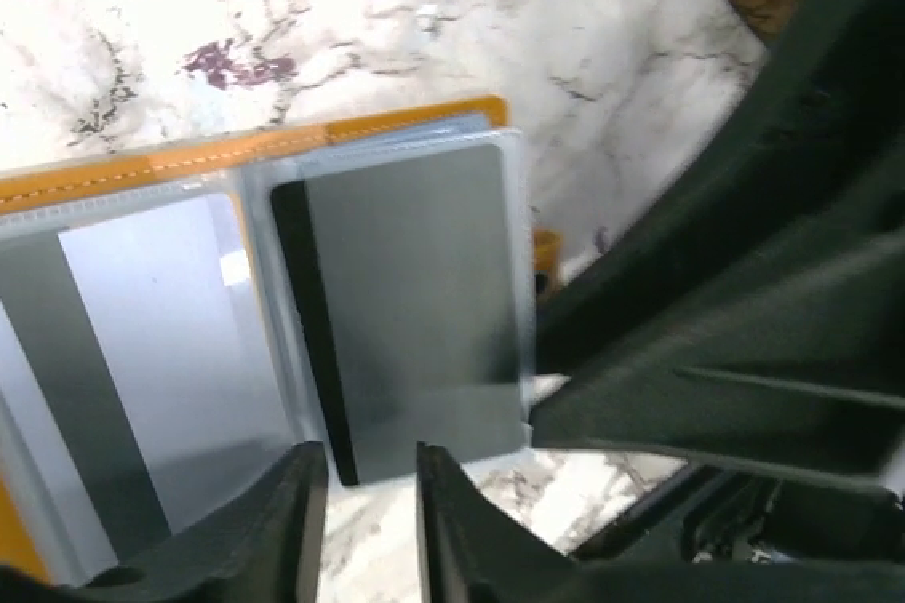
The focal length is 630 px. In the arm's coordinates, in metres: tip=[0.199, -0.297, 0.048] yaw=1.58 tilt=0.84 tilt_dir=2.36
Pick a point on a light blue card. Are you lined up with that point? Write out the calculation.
Light blue card: pixel (122, 357)
Spot straight below the gripper: (330, 436)
Error right in the image ≈ -0.047 m
Error up in the image ≈ 0.029 m
Image right, in the arm's axes = (cos(yaw), sin(yaw)) = (cos(1.58), sin(1.58)) = (-0.009, 1.000)
Image up, in the arm's axes = (-sin(yaw), cos(yaw)) = (-1.000, -0.009)
Move = error right × image right + error up × image up = -0.047 × (-0.009, 1.000) + 0.029 × (-1.000, -0.009) = (-0.029, -0.047) m
Target = tip + move = (0.199, -0.297) + (-0.029, -0.047) = (0.170, -0.344) m
Length of the move = √((-0.029)² + (-0.047)²) = 0.055 m
Lined up (within 0.02 m)? 0.055 ≥ 0.02, so no
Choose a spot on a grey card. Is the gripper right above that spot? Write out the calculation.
Grey card: pixel (419, 309)
Spot straight below the gripper: (330, 436)
Error right in the image ≈ 0.018 m
Error up in the image ≈ 0.033 m
Image right, in the arm's axes = (cos(yaw), sin(yaw)) = (cos(1.58), sin(1.58)) = (-0.009, 1.000)
Image up, in the arm's axes = (-sin(yaw), cos(yaw)) = (-1.000, -0.009)
Move = error right × image right + error up × image up = 0.018 × (-0.009, 1.000) + 0.033 × (-1.000, -0.009) = (-0.033, 0.018) m
Target = tip + move = (0.199, -0.297) + (-0.033, 0.018) = (0.166, -0.279) m
Length of the move = √((-0.033)² + 0.018²) = 0.038 m
Lined up (within 0.02 m)? 0.038 ≥ 0.02, so no
